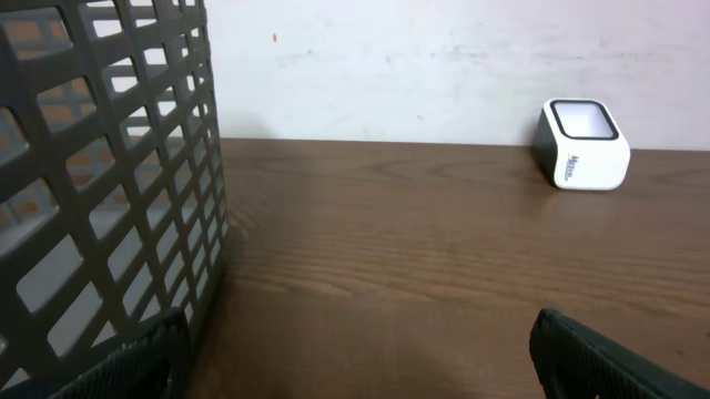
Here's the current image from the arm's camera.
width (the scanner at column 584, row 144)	13.0 cm
